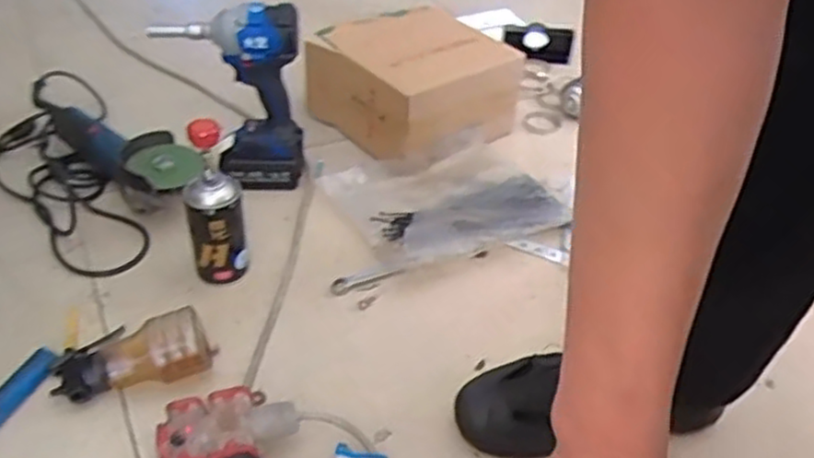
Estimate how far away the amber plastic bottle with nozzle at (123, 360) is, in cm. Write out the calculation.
Edge pixels: (50, 391), (208, 339)
Actual size across the line of sight ~ 17.3 cm
Size in pixels = sqrt((208 - 50)**2 + (391 - 339)**2) = 166 px
Focal length ~ 740 px
Depth = focal length * actual size / size in pixels = 740 * 17.3 / 166 = 77.1 cm
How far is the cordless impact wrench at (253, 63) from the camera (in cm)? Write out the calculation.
Edge pixels: (247, 2), (247, 189)
Actual size across the line of sight ~ 24.5 cm
Size in pixels = 189 - 2 = 187 px
Depth = focal length * actual size / size in pixels = 740 * 24.5 / 187 = 97.0 cm
